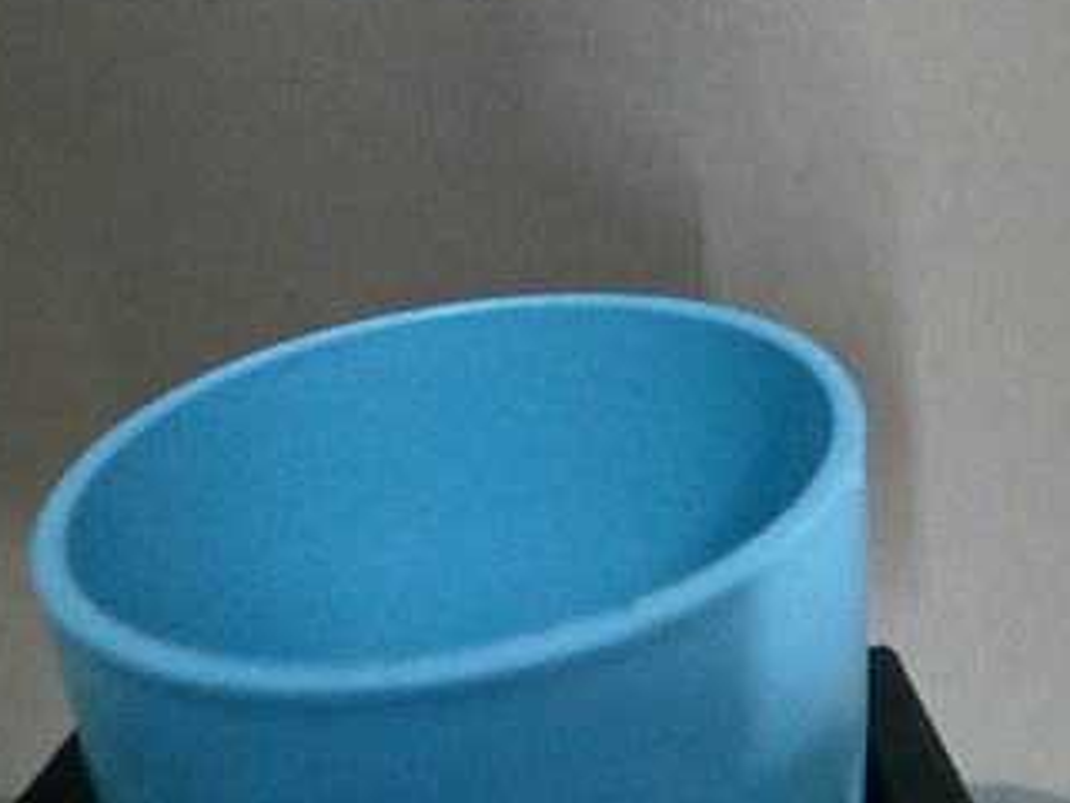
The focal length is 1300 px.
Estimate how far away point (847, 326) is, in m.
0.174
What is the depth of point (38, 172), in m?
0.168
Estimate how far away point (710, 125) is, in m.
0.172
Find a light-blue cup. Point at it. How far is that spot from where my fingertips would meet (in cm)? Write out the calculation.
Where the fingertips would meet: pixel (521, 694), depth ≈ 16.4 cm
Light-blue cup: pixel (459, 610), depth ≈ 15.6 cm
Ahead = object depth − fingertip depth = 15.6 − 16.4 = -0.8 cm
Right of the fingertips ≈ -0.7 cm
Down from the fingertips ≈ -1.3 cm
Straight-line distance = √(ahead² + right² + down²) = √((-0.8)² + (-0.7)² + (-1.3)²) = 1.7 cm
